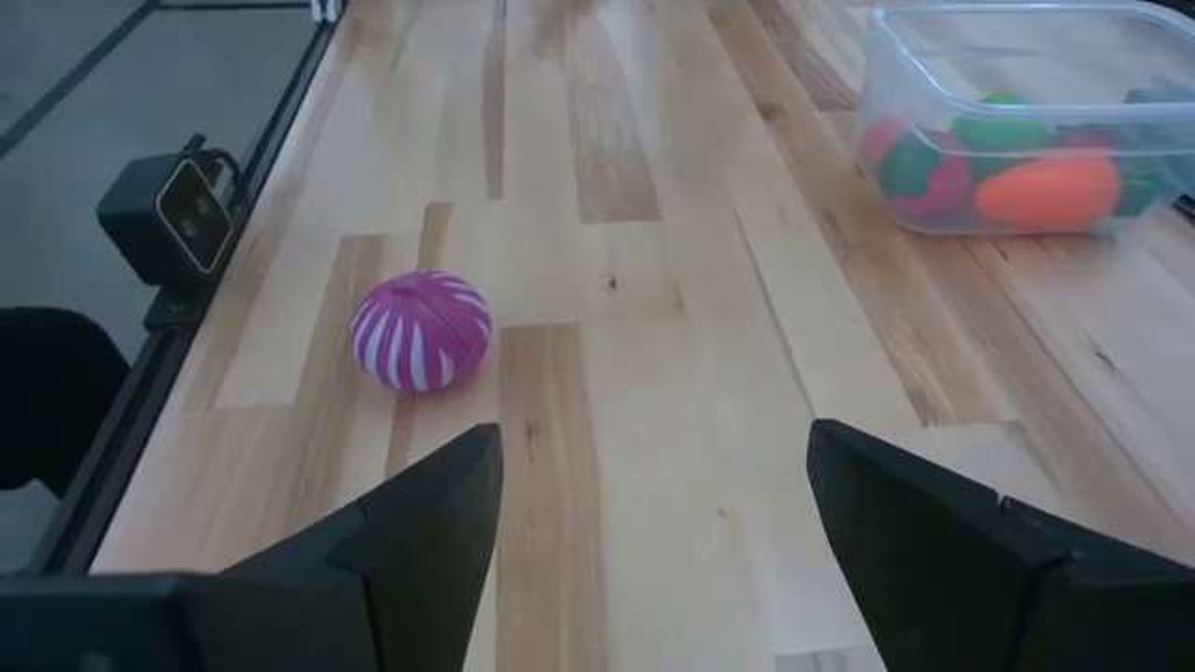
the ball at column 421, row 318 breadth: 5.4 cm
